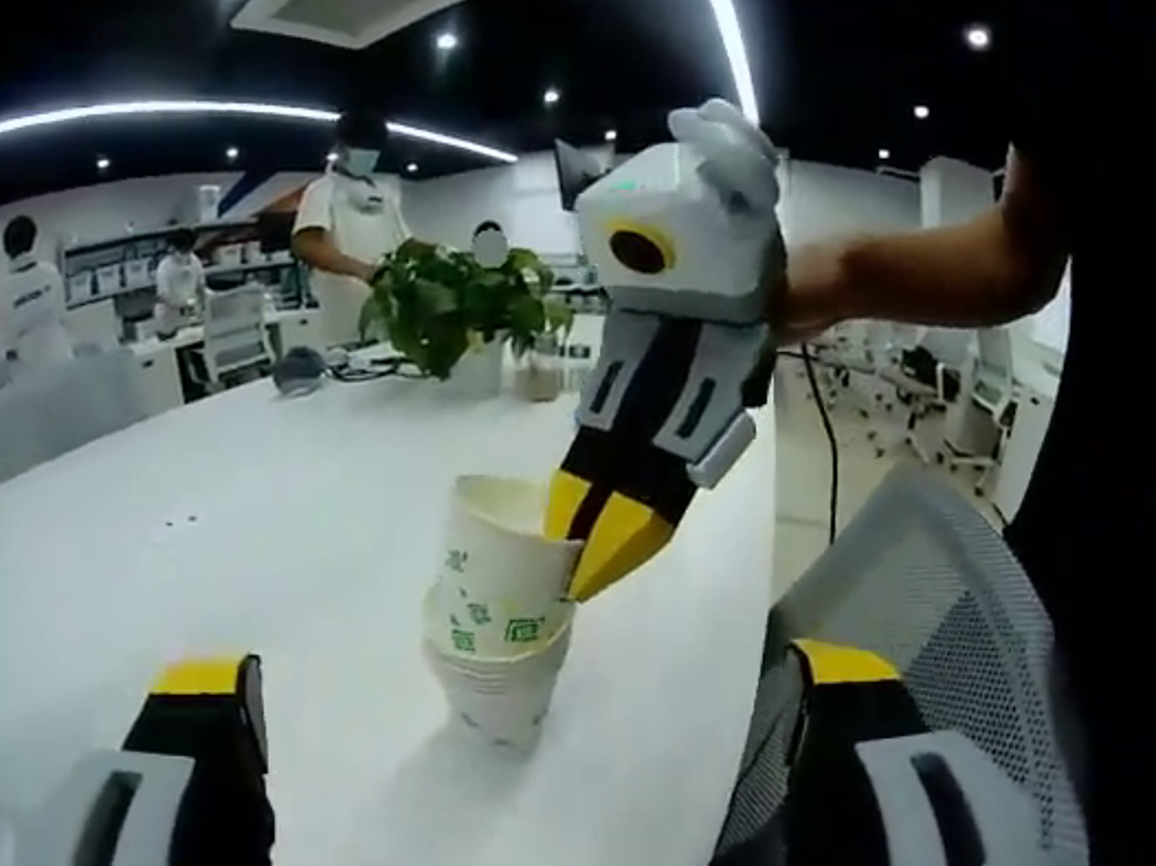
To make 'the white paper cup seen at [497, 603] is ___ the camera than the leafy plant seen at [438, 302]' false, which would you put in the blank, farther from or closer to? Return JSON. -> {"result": "farther from"}
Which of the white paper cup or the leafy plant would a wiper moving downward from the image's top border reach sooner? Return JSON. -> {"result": "the leafy plant"}
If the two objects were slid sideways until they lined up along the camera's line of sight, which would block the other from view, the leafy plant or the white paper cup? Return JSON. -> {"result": "the white paper cup"}
